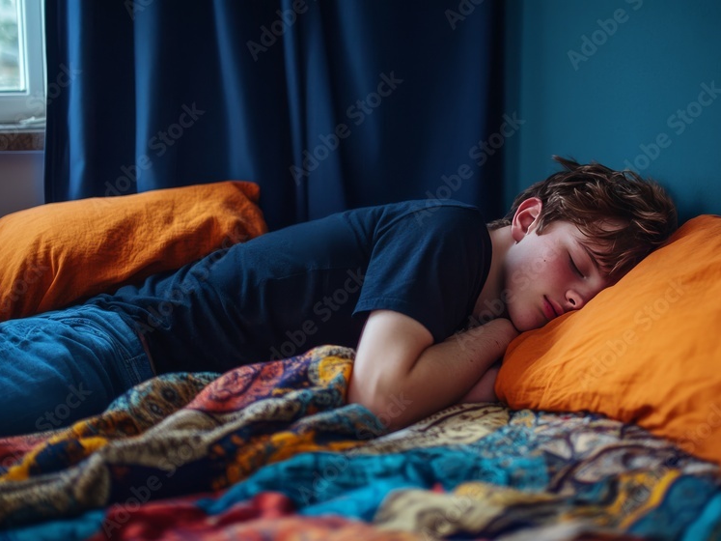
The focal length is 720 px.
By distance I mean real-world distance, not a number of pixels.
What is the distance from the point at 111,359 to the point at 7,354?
158 mm

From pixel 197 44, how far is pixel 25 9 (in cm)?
48

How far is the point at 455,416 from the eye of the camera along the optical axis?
42.6 inches

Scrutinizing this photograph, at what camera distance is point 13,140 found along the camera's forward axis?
192 centimetres

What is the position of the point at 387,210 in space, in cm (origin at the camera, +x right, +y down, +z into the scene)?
(5, -11, 135)

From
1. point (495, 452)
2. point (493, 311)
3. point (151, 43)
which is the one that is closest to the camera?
point (495, 452)

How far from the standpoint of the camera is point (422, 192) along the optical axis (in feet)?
6.50

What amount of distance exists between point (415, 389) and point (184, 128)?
3.78 ft

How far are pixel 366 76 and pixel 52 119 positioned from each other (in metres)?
0.81

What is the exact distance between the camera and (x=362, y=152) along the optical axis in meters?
1.97

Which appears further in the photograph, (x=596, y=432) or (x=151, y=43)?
(x=151, y=43)

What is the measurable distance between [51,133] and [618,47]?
54.9 inches

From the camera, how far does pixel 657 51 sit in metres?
1.35

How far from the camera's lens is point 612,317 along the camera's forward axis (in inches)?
40.8

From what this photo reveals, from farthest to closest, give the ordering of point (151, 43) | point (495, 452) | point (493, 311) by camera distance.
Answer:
1. point (151, 43)
2. point (493, 311)
3. point (495, 452)

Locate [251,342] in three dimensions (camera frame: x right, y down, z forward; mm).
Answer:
(-202, 134, 1346)

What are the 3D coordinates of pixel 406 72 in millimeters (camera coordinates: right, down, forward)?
(126, -533, 1932)

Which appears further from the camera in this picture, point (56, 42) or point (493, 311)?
point (56, 42)

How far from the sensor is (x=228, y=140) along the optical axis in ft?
6.45

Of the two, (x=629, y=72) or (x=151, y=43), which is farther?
(x=151, y=43)

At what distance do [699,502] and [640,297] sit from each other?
37cm

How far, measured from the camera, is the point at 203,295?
1.37 m

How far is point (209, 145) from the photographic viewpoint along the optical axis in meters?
1.97
